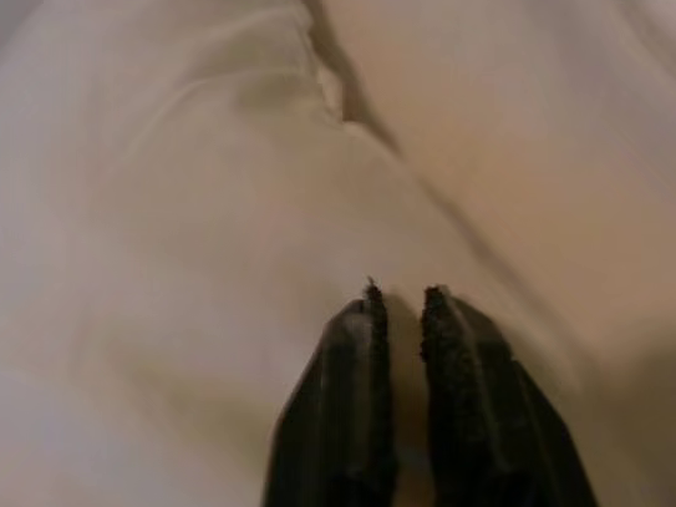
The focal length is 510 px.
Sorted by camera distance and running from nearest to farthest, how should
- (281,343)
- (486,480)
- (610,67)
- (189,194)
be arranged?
1. (486,480)
2. (281,343)
3. (189,194)
4. (610,67)

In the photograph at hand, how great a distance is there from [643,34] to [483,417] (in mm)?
201

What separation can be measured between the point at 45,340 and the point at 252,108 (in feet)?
0.300

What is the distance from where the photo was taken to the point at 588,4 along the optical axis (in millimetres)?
222

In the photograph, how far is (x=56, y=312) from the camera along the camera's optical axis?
142mm

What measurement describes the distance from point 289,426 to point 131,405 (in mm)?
58

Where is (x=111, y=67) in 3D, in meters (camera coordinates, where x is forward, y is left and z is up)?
(0.201, 0.089, 0.073)

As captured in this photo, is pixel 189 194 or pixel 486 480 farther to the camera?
pixel 189 194

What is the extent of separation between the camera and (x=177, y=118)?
17.0cm

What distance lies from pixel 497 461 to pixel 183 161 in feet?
0.415

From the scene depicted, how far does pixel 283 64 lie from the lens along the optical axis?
202 millimetres

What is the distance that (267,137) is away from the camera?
0.154 meters

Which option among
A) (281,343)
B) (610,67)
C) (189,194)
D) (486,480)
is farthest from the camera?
(610,67)

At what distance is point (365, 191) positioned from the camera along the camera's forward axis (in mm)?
138

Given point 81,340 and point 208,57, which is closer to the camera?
point 81,340

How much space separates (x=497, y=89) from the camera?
9.45 inches

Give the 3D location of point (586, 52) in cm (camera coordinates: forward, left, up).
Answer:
(21.5, -10.9, 8.8)

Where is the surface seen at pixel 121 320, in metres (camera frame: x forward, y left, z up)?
(0.131, 0.055, -0.017)

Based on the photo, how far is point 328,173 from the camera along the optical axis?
0.141m

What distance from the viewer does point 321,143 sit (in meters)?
0.154

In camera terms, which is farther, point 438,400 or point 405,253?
point 405,253

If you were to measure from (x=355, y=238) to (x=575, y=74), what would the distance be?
6.15 inches
